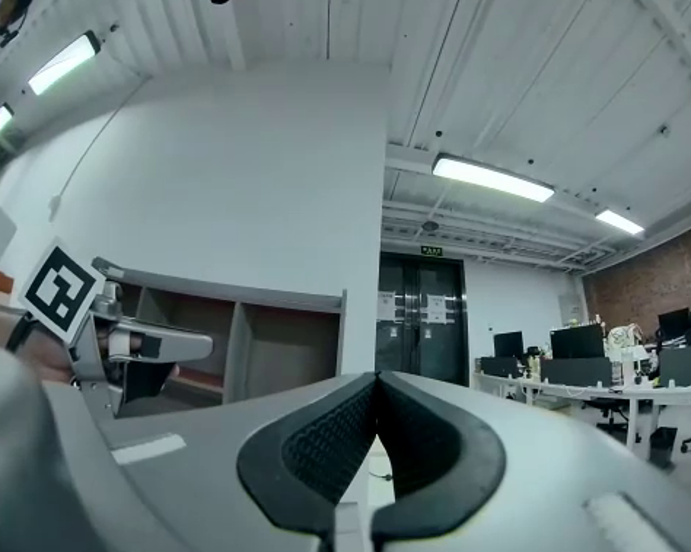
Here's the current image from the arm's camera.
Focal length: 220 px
Input: Which of the spot at (210,305) and the spot at (500,312) is at the front, depth-wise?
Output: the spot at (210,305)
Input: Which of the spot at (279,255) and the spot at (575,281) is at the front, depth-wise?
Output: the spot at (279,255)
Input: Which of the spot at (548,366) and the spot at (308,66) is at the front, depth-wise?
Output: the spot at (308,66)
